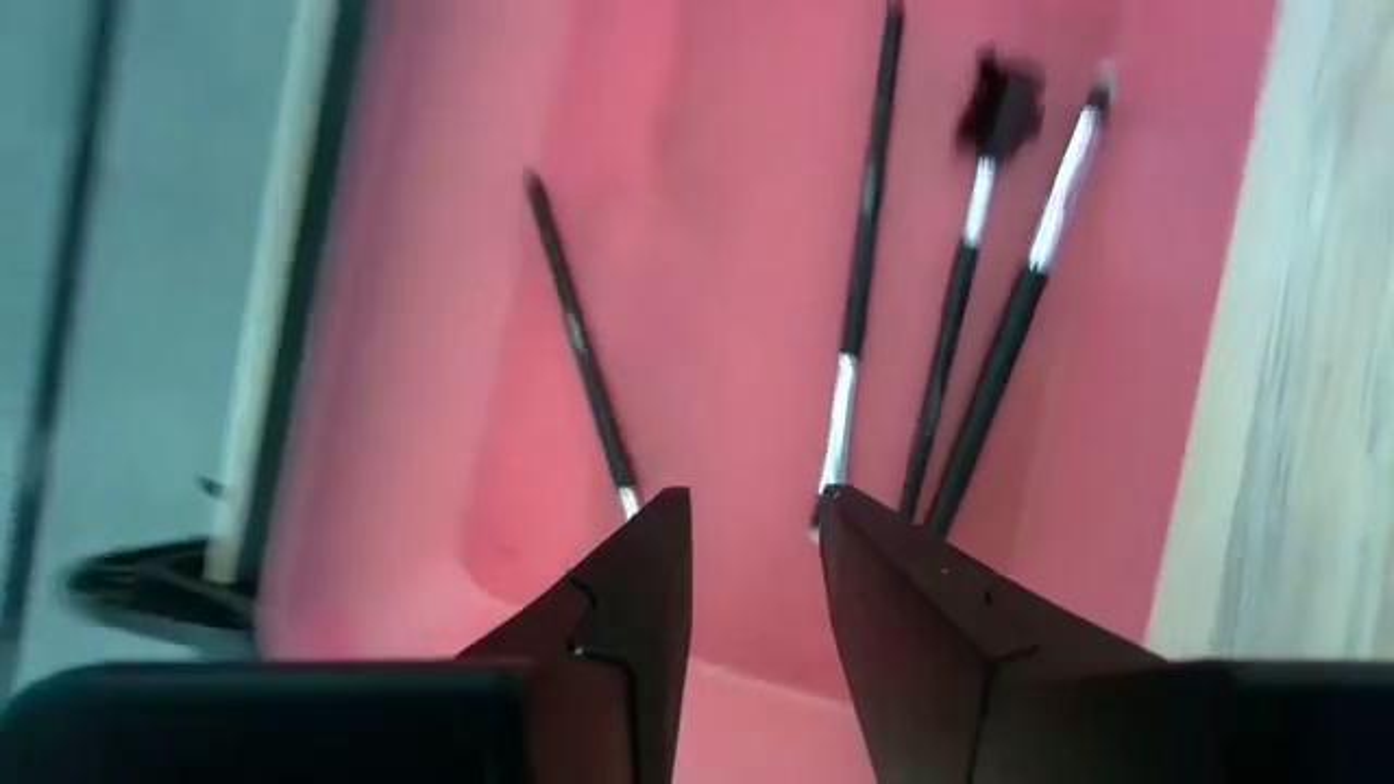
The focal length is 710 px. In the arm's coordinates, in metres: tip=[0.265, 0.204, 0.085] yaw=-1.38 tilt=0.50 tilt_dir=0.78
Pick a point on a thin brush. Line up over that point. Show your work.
Thin brush: pixel (602, 412)
Going straight down, the gripper lands at: (837, 484)
Gap right in the image ≈ -0.071 m
Gap up in the image ≈ 0.022 m
Image right, in the arm's axes = (cos(yaw), sin(yaw)) = (cos(-1.38), sin(-1.38)) = (0.190, -0.982)
Image up, in the arm's axes = (-sin(yaw), cos(yaw)) = (0.982, 0.190)
Move = gap right × image right + gap up × image up = -0.071 × (0.190, -0.982) + 0.022 × (0.982, 0.190) = (0.008, 0.074) m
Target = tip + move = (0.265, 0.204) + (0.008, 0.074) = (0.273, 0.278) m
Length of the move = √(0.008² + 0.074²) = 0.074 m
Lined up to begin with (within 0.02 m)? 0.074 ≥ 0.02, so no
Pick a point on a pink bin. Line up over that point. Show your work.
Pink bin: pixel (680, 107)
Going straight down, the gripper lands at: (837, 484)
Gap right in the image ≈ -0.046 m
Gap up in the image ≈ 0.117 m
Image right, in the arm's axes = (cos(yaw), sin(yaw)) = (cos(-1.38), sin(-1.38)) = (0.190, -0.982)
Image up, in the arm's axes = (-sin(yaw), cos(yaw)) = (0.982, 0.190)
Move = gap right × image right + gap up × image up = -0.046 × (0.190, -0.982) + 0.117 × (0.982, 0.190) = (0.106, 0.067) m
Target = tip + move = (0.265, 0.204) + (0.106, 0.067) = (0.371, 0.271) m
Length of the move = √(0.106² + 0.067²) = 0.125 m
Lined up to begin with (within 0.02 m)? 0.125 ≥ 0.02, so no
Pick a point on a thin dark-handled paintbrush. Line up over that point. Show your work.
Thin dark-handled paintbrush: pixel (998, 123)
Going straight down, the gripper lands at: (837, 484)
Gap right in the image ≈ 0.046 m
Gap up in the image ≈ 0.098 m
Image right, in the arm's axes = (cos(yaw), sin(yaw)) = (cos(-1.38), sin(-1.38)) = (0.190, -0.982)
Image up, in the arm's axes = (-sin(yaw), cos(yaw)) = (0.982, 0.190)
Move = gap right × image right + gap up × image up = 0.046 × (0.190, -0.982) + 0.098 × (0.982, 0.190) = (0.105, -0.027) m
Target = tip + move = (0.265, 0.204) + (0.105, -0.027) = (0.370, 0.177) m
Length of the move = √(0.105² + (-0.027)²) = 0.108 m
Lined up to begin with (within 0.02 m)? 0.108 ≥ 0.02, so no
